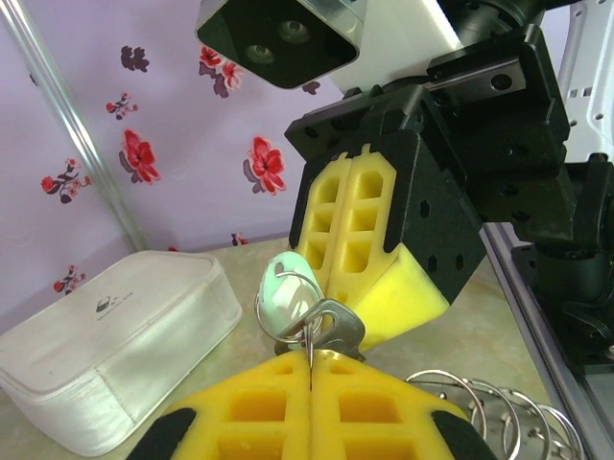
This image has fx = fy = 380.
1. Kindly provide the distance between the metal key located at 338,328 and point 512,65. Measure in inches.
The straight-line distance between the metal key located at 338,328 and point 512,65 is 3.6 inches.
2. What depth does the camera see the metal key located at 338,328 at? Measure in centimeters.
The camera sees the metal key located at 338,328 at a depth of 10.6 centimeters.
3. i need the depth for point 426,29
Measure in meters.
The camera is separated from point 426,29 by 0.122 meters.
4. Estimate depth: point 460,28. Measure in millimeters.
From where the picture was taken, point 460,28 is about 153 millimeters away.
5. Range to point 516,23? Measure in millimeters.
The distance from the camera to point 516,23 is 159 millimeters.
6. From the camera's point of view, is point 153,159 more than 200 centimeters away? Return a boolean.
false
